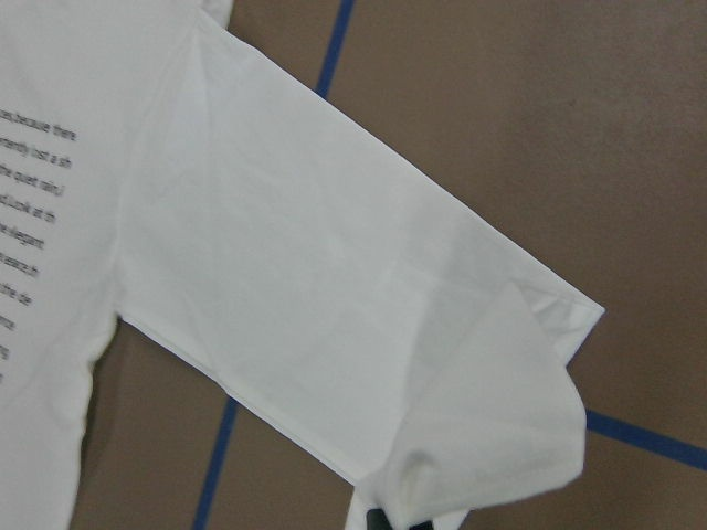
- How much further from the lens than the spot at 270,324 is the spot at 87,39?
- 8.0 centimetres
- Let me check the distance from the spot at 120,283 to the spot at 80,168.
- 10.1 centimetres
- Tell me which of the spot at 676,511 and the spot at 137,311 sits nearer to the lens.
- the spot at 676,511
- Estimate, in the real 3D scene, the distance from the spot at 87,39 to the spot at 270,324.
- 28.6 centimetres
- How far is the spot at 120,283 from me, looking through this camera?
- 37.7 centimetres
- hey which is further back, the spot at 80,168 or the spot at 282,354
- the spot at 80,168
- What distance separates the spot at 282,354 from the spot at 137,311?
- 12.0 centimetres
